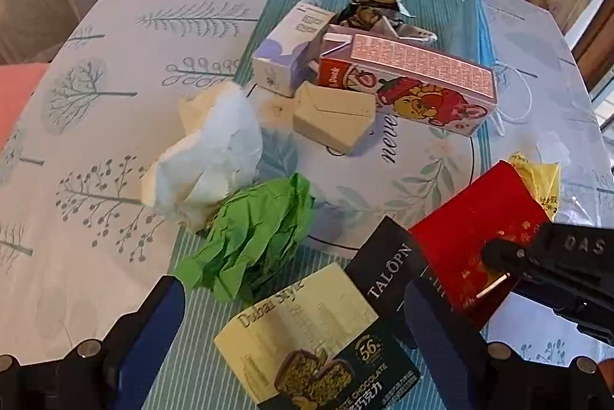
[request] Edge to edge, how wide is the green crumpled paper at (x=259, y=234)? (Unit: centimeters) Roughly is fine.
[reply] Approximately 5 cm.
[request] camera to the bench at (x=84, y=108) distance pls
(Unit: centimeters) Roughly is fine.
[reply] It's about 27 cm away.
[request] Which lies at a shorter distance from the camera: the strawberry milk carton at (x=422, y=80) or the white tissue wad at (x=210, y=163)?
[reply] I'd say the white tissue wad.
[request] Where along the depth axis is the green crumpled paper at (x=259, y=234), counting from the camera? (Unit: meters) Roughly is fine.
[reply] Approximately 0.18 m.
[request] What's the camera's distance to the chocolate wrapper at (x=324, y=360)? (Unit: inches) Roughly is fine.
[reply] The depth is 6 in.
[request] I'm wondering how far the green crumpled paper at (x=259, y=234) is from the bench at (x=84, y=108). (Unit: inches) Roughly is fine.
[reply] Somewhere around 9 in.
